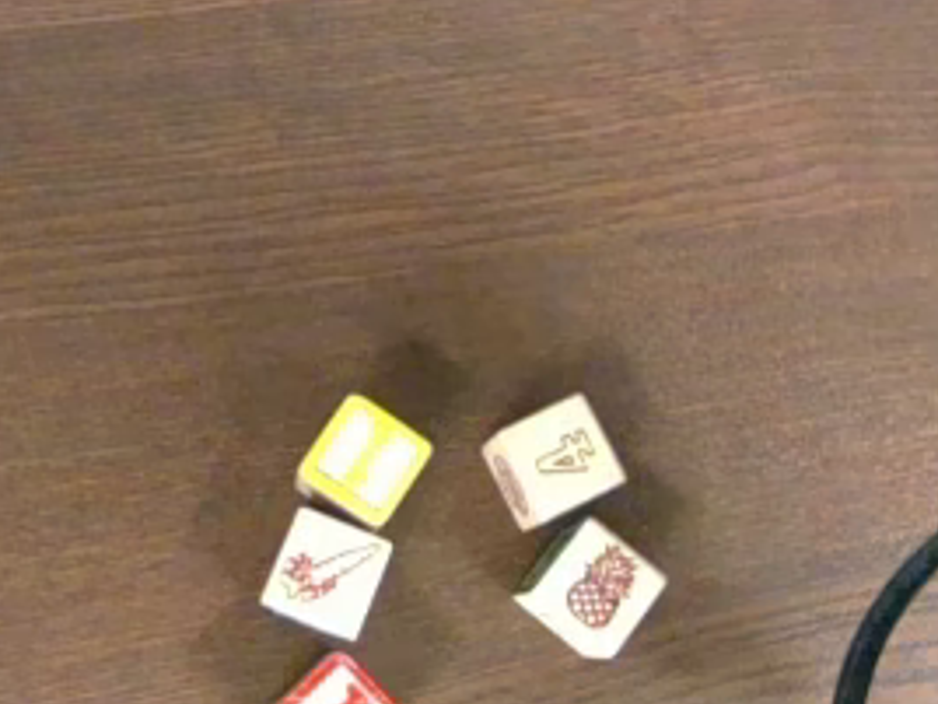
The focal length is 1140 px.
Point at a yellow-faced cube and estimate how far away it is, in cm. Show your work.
Location: (362, 464)
Endpoints: (336, 504), (394, 417)
Apparent span = √((394 − 336)² + (504 − 417)²) = 105 px
Actual span ≈ 3.1 cm
Distance from the camera = focal length × actual span / apparent span = 1140 × 3.1 / 105 = 33.7 cm
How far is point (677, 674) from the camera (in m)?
0.364
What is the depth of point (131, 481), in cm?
36.2
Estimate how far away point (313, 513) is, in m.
0.334
